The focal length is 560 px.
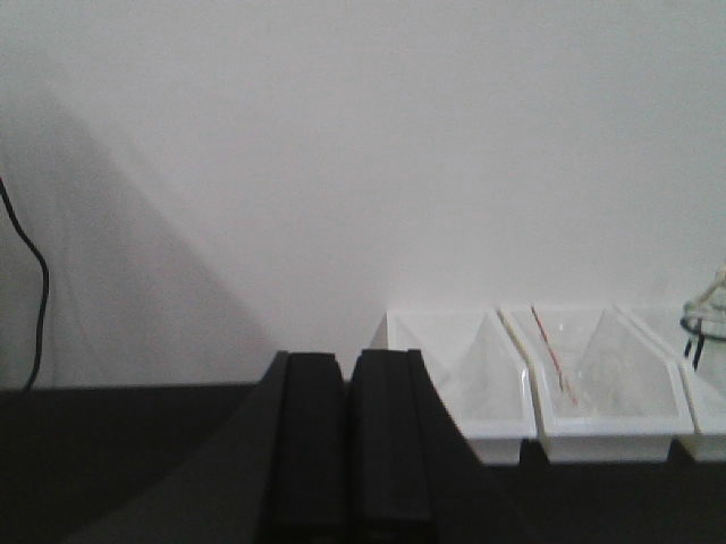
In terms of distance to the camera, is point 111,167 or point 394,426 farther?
point 111,167

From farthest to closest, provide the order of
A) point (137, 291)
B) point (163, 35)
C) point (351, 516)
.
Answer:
point (137, 291), point (163, 35), point (351, 516)

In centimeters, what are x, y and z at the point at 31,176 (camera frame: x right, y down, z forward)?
(-44.3, -10.4, 78.3)

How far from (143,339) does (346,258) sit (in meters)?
0.330

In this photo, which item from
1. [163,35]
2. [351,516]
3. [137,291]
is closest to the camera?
[351,516]

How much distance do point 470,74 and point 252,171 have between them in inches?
12.62

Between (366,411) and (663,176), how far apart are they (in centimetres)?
80.8

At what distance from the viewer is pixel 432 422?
0.297 feet

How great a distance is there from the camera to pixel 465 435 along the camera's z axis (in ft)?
2.018

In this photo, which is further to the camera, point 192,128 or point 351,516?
point 192,128

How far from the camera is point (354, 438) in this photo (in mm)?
91

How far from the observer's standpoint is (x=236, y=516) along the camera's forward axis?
6.7cm

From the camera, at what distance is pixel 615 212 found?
78.7 centimetres

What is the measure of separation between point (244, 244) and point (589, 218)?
0.487 meters

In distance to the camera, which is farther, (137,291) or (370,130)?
(137,291)

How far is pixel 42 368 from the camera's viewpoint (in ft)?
2.831

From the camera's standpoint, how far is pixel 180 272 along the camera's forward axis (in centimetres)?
81.9

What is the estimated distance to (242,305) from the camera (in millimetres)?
834

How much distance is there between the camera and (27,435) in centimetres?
75.4

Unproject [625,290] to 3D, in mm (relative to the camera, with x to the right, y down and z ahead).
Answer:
(394, 57, 819)

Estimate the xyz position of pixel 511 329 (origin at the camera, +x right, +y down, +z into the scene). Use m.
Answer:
(0.213, 0.106, 0.760)

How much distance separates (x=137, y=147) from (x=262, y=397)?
29.42 inches

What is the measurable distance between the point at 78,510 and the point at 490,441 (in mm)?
457
